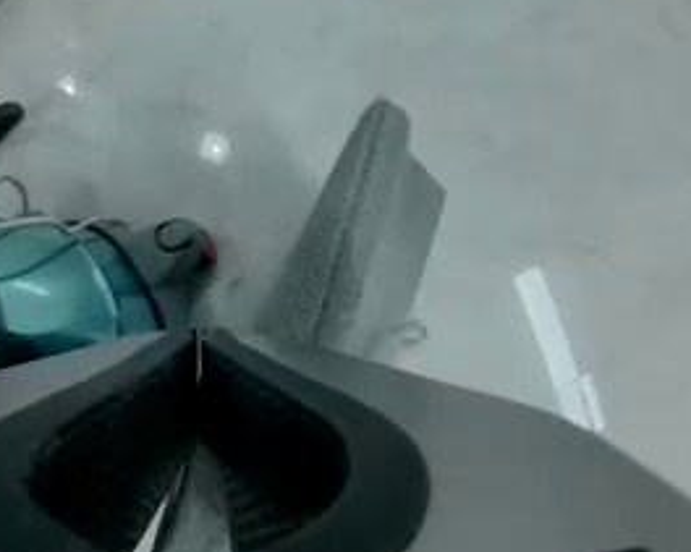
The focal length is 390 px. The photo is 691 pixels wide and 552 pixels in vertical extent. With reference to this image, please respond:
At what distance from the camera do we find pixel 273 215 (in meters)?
0.517

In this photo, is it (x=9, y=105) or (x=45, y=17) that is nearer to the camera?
(x=9, y=105)

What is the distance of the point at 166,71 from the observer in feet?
1.708

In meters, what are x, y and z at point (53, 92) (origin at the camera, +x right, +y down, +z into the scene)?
(-0.546, -0.322, 0.555)

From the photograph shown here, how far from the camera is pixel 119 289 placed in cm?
40.0

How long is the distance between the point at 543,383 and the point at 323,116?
0.419 m

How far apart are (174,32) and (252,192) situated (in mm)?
313

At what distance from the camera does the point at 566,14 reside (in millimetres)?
456

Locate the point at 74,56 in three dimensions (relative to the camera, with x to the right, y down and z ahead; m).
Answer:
(-0.501, -0.394, 0.544)

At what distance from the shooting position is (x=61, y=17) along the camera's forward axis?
1.775ft

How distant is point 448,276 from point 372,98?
23.7 cm

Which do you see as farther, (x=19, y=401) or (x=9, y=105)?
(x=9, y=105)

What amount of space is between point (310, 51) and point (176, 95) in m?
0.221

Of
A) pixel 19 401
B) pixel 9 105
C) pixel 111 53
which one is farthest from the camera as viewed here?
pixel 111 53

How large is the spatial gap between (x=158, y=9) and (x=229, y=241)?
1.415ft

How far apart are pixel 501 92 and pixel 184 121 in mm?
442

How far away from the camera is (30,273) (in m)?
0.315

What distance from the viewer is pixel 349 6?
0.480m

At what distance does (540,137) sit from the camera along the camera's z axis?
0.473 m

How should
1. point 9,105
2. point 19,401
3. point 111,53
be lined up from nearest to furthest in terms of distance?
1. point 19,401
2. point 9,105
3. point 111,53

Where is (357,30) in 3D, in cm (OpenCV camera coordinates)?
(3.4, -32.5, 48.2)

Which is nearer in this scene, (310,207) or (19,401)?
(19,401)

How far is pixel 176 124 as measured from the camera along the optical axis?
52.5cm
